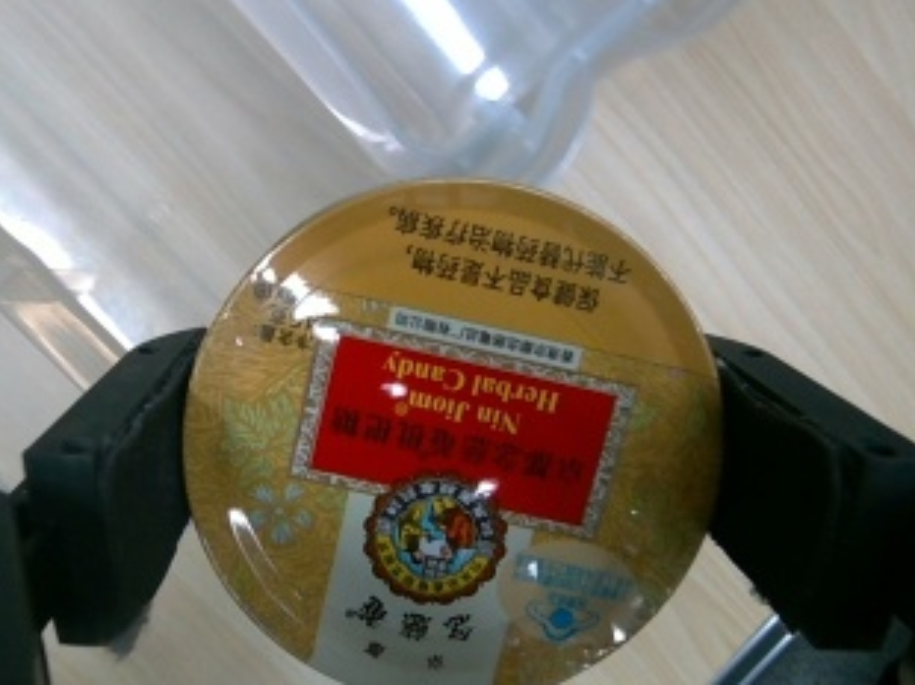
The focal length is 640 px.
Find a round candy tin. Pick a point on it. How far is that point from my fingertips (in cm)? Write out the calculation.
Where the fingertips would meet: pixel (436, 367), depth ≈ 11.2 cm
Round candy tin: pixel (453, 411), depth ≈ 7.0 cm
Forward = object depth - fingertip depth = 7.0 - 11.2 = -4.2 cm
Right of the fingertips ≈ -0.1 cm
Down from the fingertips ≈ 0.2 cm
Total distance = √(forward² + right² + down²) = √((-4.2)² + (-0.1)² + 0.2²) = 4.2 cm
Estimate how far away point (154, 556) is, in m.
0.07
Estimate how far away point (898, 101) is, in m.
0.30
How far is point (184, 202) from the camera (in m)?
0.25
